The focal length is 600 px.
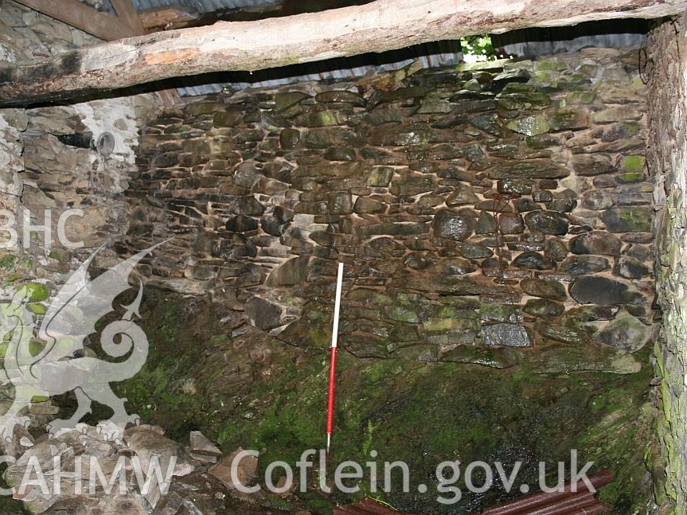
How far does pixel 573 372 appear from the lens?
3.91 meters

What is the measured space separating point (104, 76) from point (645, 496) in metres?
4.00

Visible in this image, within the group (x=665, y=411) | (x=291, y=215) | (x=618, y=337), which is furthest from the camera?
(x=291, y=215)

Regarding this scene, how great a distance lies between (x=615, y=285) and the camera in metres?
4.03

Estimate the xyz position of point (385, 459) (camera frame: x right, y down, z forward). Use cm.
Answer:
(26, 126, 375)

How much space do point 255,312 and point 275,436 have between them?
1.19 meters

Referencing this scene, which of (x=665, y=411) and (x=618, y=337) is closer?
(x=665, y=411)

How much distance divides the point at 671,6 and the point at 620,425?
225 centimetres

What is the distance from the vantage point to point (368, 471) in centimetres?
372

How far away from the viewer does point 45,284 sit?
4.86 m

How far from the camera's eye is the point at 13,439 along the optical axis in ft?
14.0

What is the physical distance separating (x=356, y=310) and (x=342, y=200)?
2.88ft

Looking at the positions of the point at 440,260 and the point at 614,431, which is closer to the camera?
the point at 614,431

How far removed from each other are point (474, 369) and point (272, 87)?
2931mm

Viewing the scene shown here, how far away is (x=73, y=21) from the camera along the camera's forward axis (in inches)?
191

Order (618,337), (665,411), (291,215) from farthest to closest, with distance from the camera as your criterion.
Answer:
(291,215) → (618,337) → (665,411)

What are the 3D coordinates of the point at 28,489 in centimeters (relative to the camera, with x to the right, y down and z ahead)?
(-198, 146, 370)

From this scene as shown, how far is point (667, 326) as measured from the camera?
3370 mm

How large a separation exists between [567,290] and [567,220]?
49 cm

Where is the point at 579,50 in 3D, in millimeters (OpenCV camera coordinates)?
(1669, -1462, 4279)

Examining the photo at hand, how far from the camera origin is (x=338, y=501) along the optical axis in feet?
12.0

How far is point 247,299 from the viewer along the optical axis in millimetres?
5061

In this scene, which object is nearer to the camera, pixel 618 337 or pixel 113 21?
pixel 618 337
